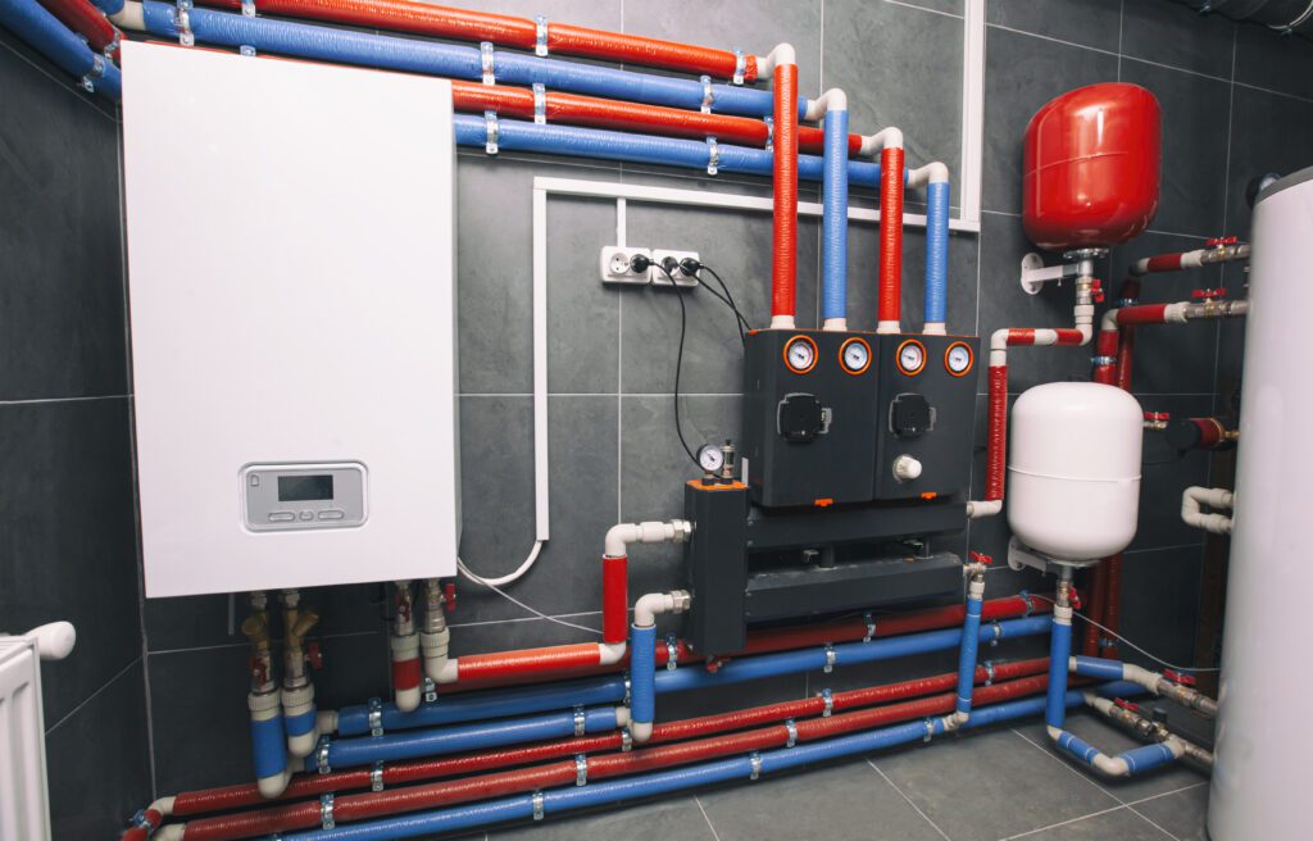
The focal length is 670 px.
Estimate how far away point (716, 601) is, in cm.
102.5
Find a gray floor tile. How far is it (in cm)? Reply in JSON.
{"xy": [818, 807], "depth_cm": 109.4}
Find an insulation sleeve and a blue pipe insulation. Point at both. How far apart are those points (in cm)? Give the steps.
Insulation sleeve: at (786, 195), depth ~ 103.2 cm
Blue pipe insulation: at (668, 678), depth ~ 109.0 cm
Gap across the image ~ 79.2 cm
Depth gap = 109.0 - 103.2 = 5.8 cm
Straight-line distance = sqrt(gap across the image**2 + depth gap**2) = sqrt(79.2**2 + 5.8**2) = 79.4 cm
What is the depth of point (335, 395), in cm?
77.4
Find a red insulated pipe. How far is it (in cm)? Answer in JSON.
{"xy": [618, 759], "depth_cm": 107.4}
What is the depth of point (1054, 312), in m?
1.33
